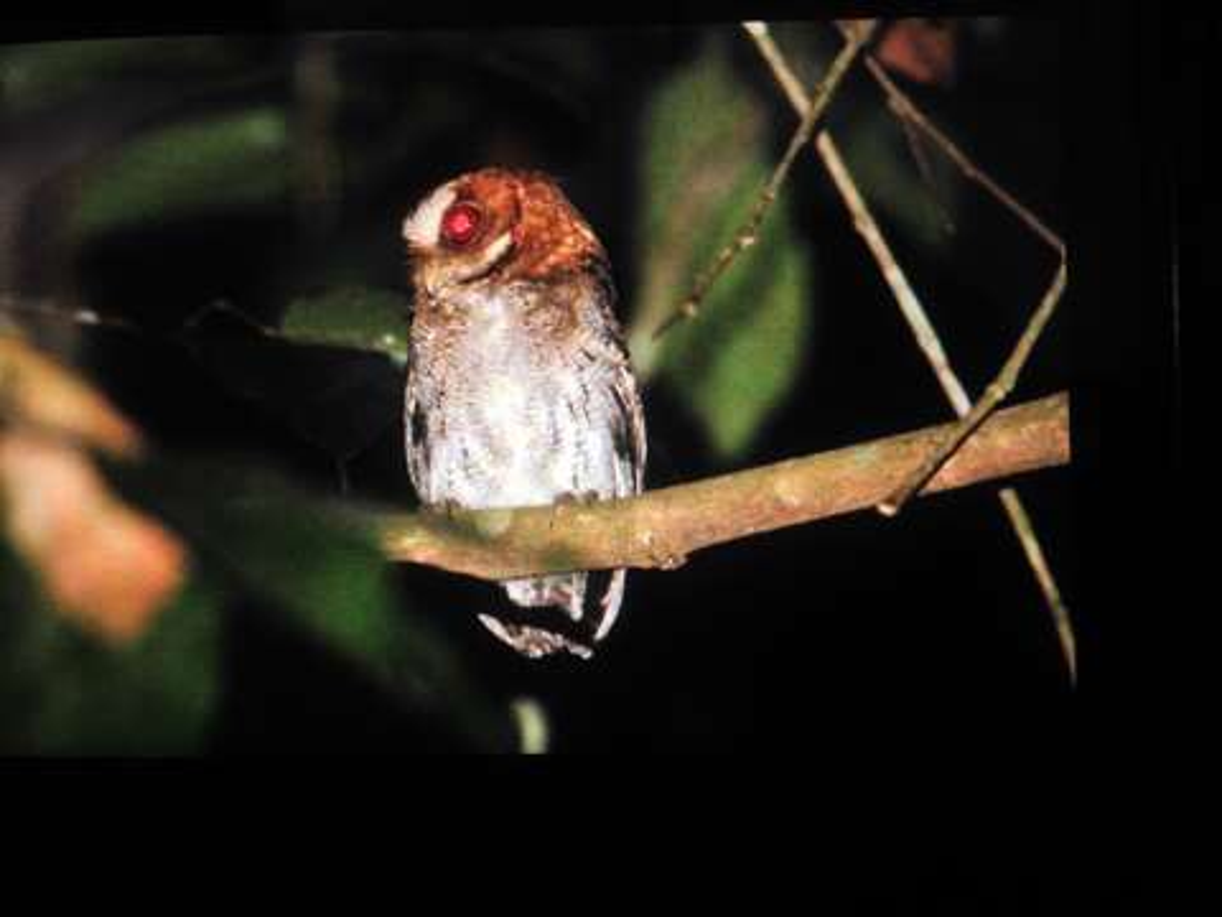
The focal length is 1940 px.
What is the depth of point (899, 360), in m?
0.754
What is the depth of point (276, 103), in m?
0.494
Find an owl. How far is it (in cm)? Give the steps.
Location: (520, 383)
Endpoints: (484, 169), (566, 648)
Apparent size = √((566 - 484)² + (648 - 169)²) = 486 px
Actual size ≈ 19.5 cm
Depth = focal length · actual size / apparent size = 1940 · 19.5 / 486 = 77.8 cm
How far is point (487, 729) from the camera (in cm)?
34.8
